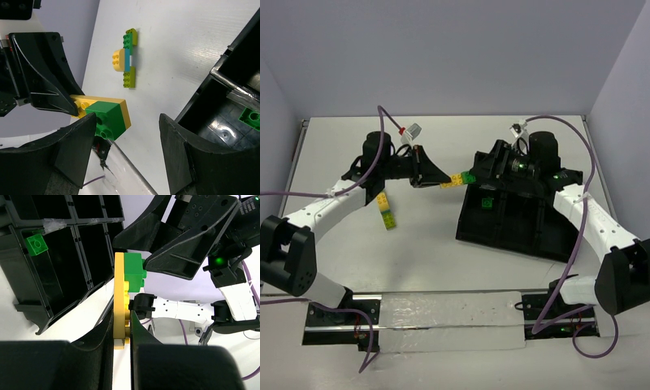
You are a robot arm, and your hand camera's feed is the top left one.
**Question:** the green brick near column 107, row 119 less than 0.8 cm from the end effector fingertips
**Answer:** no

